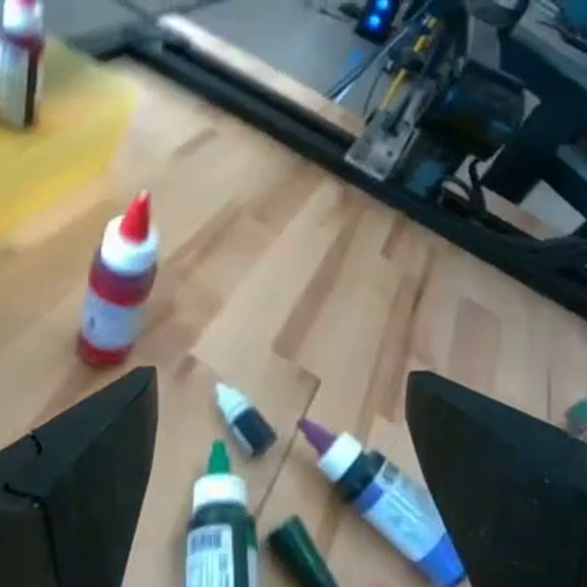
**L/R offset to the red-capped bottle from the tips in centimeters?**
7.3 cm left, more or less.

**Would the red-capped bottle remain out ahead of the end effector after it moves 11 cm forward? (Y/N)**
Y

